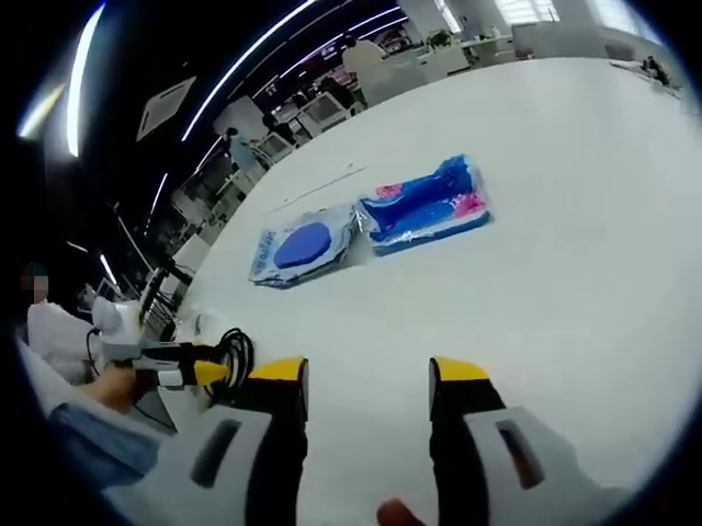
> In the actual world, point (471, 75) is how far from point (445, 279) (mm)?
808 millimetres.
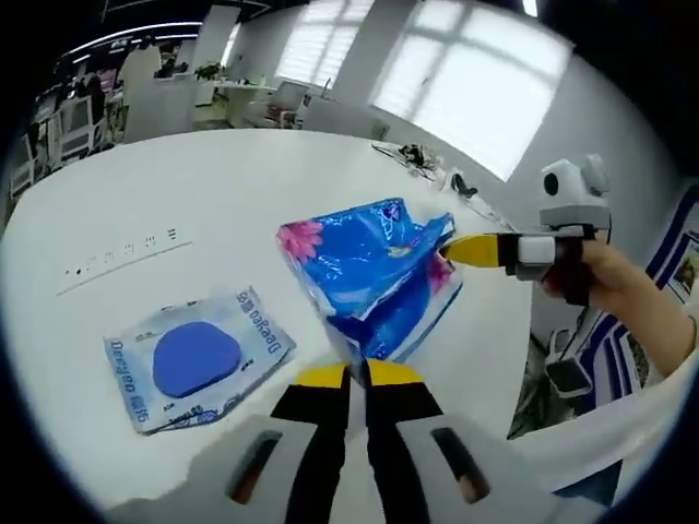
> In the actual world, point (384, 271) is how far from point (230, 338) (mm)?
191 millimetres.
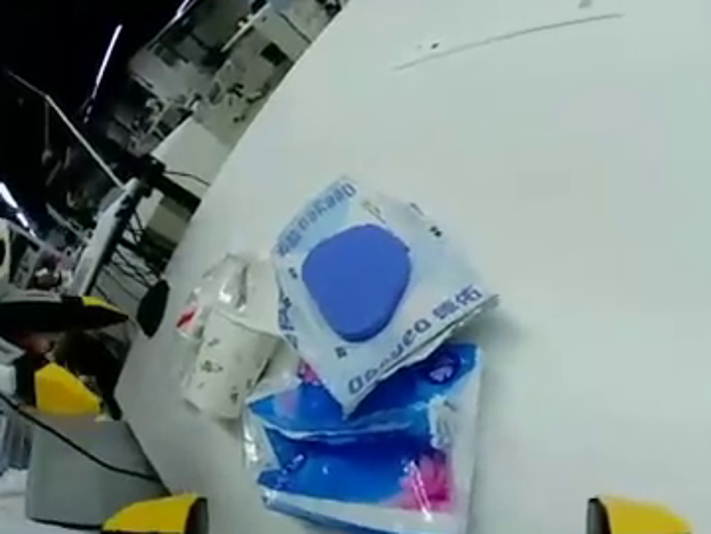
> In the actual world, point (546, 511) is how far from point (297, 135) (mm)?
575 millimetres.
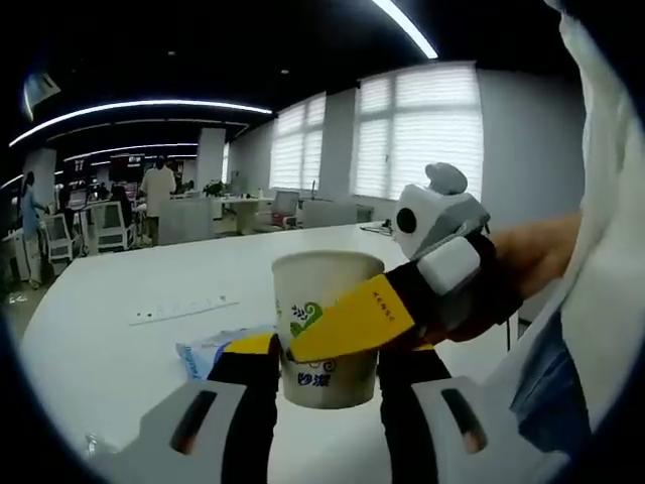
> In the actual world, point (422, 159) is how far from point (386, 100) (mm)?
969 millimetres.
